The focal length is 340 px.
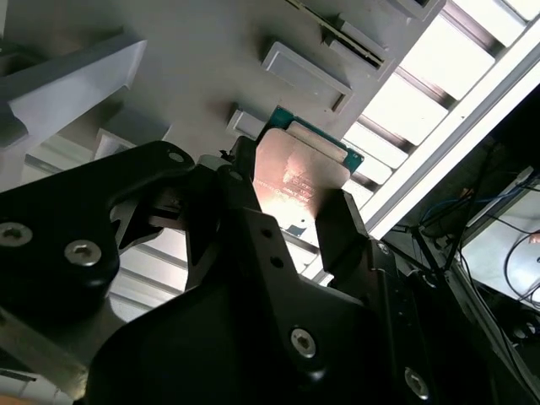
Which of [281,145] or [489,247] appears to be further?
[489,247]

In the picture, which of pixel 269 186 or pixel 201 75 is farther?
pixel 201 75

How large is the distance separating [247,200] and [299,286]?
35 millimetres

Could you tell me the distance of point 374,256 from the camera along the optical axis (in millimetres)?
111

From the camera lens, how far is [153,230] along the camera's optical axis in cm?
10.3

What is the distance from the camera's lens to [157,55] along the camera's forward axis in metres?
0.208

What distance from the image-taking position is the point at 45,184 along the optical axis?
0.074 m

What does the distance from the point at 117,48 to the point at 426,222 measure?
122.8cm

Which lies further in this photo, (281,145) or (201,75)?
(201,75)

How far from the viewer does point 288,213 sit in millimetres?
157

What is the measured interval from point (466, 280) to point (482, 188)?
332 millimetres

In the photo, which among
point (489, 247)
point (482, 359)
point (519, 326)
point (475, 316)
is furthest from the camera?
point (519, 326)

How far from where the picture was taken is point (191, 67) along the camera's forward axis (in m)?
0.211

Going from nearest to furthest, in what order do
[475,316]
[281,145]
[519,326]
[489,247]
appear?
[281,145] → [475,316] → [489,247] → [519,326]

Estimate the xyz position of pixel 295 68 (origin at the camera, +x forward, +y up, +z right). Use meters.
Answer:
(0.200, 0.079, 0.016)

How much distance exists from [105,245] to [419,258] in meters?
1.255

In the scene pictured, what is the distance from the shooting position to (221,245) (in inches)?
3.48

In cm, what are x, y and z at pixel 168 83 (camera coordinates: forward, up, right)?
(21.8, 7.6, -6.5)

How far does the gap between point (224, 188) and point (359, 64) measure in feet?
0.428

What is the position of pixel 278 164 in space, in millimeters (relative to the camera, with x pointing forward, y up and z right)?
(143, 15, 4)

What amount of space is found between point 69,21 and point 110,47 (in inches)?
2.06

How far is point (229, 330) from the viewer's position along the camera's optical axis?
0.066 m

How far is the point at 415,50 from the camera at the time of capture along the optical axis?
0.209 m
